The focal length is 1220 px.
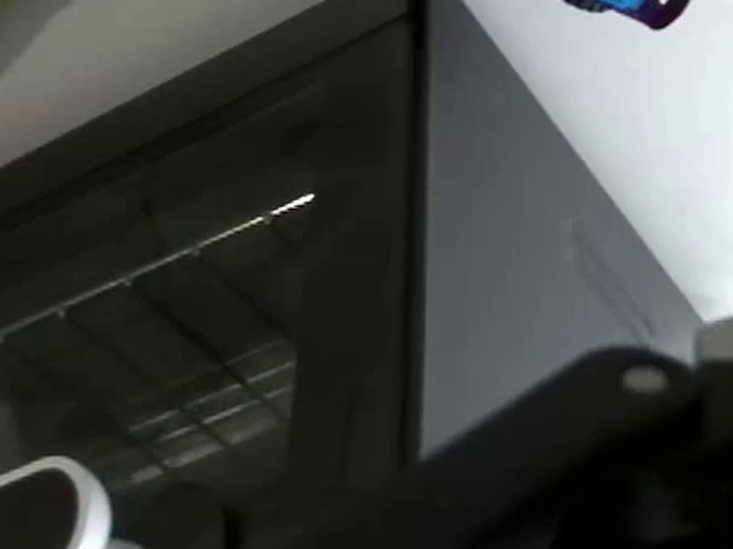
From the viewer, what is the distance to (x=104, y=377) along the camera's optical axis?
1.112 feet

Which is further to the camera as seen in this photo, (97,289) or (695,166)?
(695,166)

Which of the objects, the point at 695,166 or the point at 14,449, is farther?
the point at 695,166

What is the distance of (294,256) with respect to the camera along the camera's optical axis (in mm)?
315

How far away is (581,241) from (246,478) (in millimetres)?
138

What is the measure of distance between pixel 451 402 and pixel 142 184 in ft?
0.48

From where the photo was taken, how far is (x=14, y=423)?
353 millimetres

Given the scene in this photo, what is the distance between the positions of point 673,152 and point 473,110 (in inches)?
4.24

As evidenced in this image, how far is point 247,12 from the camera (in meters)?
0.40

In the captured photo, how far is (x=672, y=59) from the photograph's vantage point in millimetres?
384

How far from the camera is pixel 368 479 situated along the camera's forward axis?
0.25 meters

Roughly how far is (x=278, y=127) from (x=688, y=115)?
0.14 meters

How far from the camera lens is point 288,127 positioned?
0.34 m

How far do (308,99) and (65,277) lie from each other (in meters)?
0.09

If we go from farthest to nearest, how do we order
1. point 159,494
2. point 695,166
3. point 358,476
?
1. point 695,166
2. point 159,494
3. point 358,476

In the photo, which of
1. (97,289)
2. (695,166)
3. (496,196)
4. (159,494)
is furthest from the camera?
(695,166)

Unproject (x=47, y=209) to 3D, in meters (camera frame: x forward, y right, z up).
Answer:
(0.399, -0.093, 0.021)

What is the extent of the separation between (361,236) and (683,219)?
172 mm

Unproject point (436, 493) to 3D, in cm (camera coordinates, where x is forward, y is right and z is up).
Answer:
(10.6, 0.6, -1.8)

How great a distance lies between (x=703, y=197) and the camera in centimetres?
41.8

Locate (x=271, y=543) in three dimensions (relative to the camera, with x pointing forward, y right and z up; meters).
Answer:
(0.255, -0.017, -0.052)

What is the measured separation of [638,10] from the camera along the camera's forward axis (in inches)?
12.90
